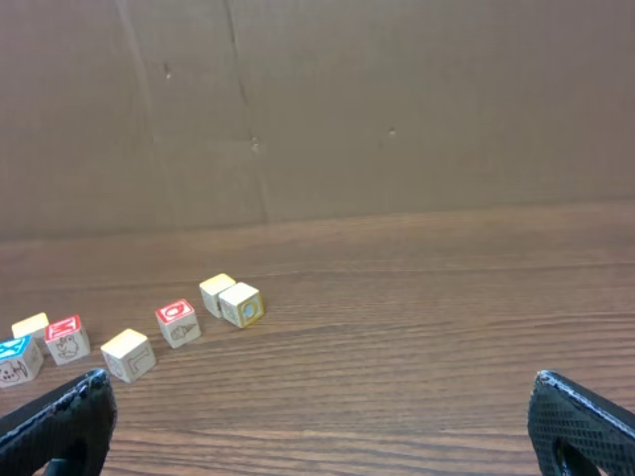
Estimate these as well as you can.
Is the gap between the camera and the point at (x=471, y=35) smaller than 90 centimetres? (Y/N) Y
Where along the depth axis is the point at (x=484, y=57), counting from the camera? 52.9 centimetres
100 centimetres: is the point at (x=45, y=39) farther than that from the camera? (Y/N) N
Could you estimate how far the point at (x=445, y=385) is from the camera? 32.6 centimetres
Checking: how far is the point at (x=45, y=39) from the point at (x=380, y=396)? 63.1 centimetres
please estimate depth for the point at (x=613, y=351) 33.5 centimetres
